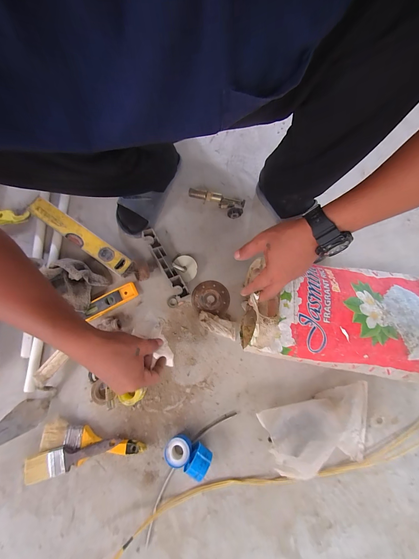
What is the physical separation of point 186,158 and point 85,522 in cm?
87.9

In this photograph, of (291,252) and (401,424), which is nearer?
(291,252)

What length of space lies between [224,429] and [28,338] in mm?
492

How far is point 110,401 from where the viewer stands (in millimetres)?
473

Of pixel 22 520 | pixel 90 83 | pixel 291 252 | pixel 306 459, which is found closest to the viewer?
pixel 90 83

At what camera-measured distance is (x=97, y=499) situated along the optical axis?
1.563ft

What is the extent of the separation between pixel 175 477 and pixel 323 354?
397mm

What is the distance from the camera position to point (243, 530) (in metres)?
0.47

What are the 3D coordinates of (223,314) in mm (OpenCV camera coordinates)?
(33, 84, 551)

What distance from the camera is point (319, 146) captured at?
0.37 m

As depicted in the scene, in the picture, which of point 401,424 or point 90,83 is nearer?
point 90,83

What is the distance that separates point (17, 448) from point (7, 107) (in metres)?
0.65

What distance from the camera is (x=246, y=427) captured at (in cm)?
49.9

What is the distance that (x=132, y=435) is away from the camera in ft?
1.63

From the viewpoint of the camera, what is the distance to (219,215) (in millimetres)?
612

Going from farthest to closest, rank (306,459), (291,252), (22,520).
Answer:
(22,520)
(306,459)
(291,252)

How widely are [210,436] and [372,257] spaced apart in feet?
1.93

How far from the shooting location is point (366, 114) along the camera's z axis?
29.6cm

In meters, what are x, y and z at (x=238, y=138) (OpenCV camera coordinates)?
(0.089, -0.425, 0.688)

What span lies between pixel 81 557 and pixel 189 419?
12.91 inches

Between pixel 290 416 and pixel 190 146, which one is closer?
pixel 290 416

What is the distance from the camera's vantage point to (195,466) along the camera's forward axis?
0.43 metres

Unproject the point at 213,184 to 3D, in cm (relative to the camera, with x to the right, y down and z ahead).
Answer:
(1.1, -26.5, 63.8)
